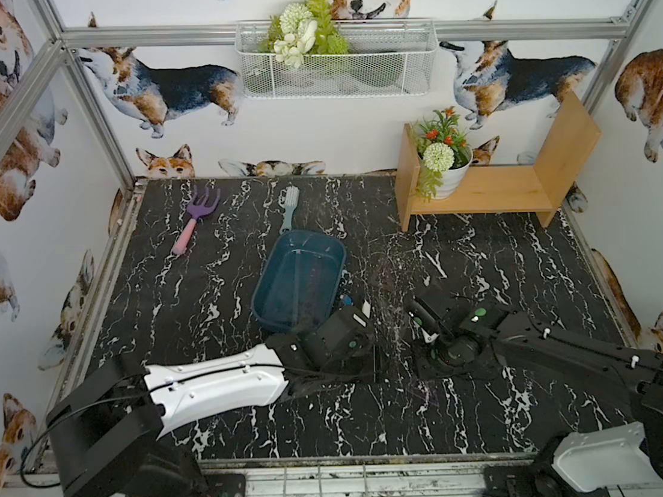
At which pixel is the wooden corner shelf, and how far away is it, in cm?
(560, 151), 107.6 cm
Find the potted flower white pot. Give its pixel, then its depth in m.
(444, 149), 0.961 m
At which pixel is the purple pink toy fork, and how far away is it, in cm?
(198, 209), 117.5 cm
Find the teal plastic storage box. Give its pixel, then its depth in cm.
(299, 279), 102.9 cm
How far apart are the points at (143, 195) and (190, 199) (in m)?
0.136
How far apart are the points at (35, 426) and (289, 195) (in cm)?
72.7
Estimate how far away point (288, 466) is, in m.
0.798
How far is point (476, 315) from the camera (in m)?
0.632
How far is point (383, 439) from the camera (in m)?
0.815
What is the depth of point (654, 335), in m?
0.927
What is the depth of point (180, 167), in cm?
125.2
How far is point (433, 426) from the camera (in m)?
0.829
